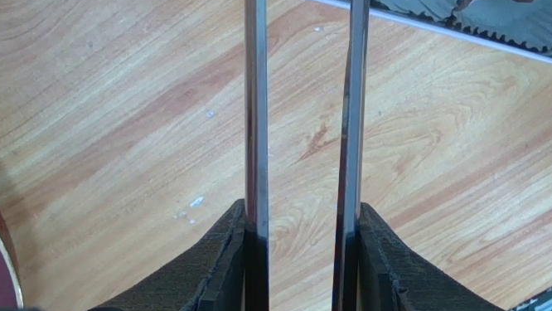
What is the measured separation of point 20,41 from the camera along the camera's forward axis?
0.249 meters

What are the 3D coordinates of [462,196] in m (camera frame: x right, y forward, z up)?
(0.114, 0.325, -0.025)

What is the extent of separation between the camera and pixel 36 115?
0.876 ft

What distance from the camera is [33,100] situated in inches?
10.35

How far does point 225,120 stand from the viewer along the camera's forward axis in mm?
281

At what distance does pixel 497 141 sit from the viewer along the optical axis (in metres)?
0.308

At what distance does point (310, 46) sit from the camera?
0.267 metres

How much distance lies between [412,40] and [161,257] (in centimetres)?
18.7

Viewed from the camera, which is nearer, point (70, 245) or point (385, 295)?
point (385, 295)

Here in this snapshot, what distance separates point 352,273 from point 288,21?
16.7 cm

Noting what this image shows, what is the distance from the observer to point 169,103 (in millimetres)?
272

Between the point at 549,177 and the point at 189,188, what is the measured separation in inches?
8.66

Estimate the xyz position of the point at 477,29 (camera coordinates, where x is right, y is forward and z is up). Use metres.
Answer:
(0.090, 0.234, 0.056)

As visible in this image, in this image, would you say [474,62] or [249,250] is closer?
[249,250]

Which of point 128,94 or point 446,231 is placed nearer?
point 128,94

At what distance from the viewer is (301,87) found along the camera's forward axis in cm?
27.7

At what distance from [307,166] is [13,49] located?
15.6 centimetres
